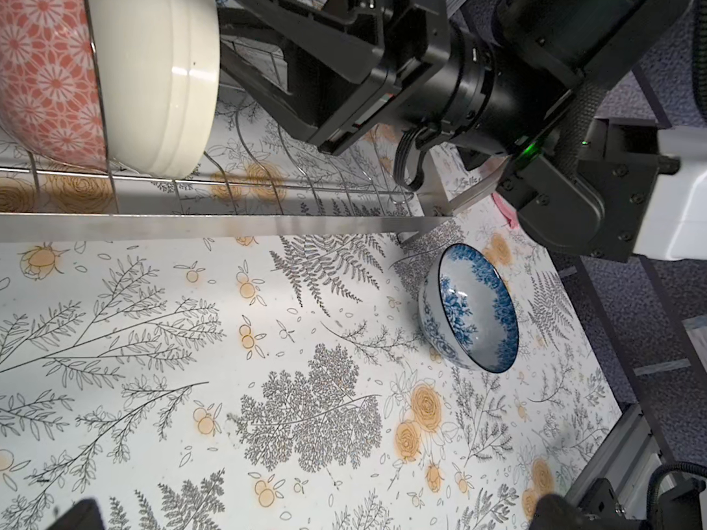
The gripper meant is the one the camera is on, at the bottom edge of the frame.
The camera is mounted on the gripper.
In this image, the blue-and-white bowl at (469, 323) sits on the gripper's right.
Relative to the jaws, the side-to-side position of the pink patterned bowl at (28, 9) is 109 mm left.
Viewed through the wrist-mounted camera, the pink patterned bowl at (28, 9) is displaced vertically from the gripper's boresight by 95 mm up.
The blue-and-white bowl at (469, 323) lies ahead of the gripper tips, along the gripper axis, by 319 mm.
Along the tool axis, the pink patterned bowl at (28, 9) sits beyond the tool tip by 129 mm.
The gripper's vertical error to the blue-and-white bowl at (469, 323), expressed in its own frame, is 165 mm down.
